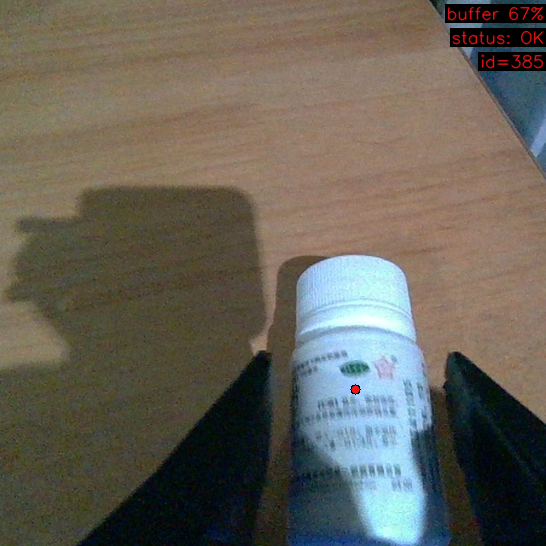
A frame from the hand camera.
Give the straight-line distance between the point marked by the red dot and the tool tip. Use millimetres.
13 millimeters
